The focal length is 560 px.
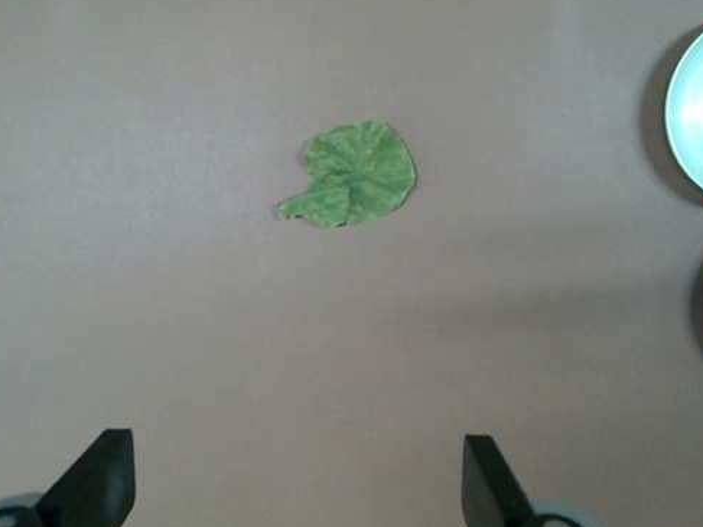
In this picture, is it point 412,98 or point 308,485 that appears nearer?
point 412,98

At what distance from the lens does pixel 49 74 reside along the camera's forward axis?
1.898ft

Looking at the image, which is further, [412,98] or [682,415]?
[682,415]

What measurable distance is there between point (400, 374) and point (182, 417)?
0.807 ft

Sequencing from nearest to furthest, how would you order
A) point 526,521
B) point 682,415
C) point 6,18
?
1. point 526,521
2. point 6,18
3. point 682,415

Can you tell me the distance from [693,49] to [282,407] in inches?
22.11

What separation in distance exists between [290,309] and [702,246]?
444 millimetres

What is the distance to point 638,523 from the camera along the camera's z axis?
24.87 inches

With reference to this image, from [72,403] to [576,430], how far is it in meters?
0.56

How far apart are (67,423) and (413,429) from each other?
38.7 centimetres

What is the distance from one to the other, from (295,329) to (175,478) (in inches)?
8.60

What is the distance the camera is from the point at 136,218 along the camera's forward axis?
0.59 m

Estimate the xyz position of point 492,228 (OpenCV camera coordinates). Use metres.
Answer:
(0.150, -0.037, 0.598)

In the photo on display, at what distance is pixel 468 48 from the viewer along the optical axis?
1.897 feet

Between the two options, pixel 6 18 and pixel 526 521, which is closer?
pixel 526 521

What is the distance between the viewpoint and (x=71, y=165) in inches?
23.18

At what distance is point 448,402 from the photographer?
617 millimetres

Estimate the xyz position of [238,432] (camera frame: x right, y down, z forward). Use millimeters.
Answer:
(-125, 187, 620)

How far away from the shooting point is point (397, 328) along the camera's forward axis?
0.61 metres

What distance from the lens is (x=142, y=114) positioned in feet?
1.92

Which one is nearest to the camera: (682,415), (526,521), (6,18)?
(526,521)

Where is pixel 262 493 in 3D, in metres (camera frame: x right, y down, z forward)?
(-0.100, 0.257, 0.627)

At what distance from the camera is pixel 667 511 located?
631 millimetres
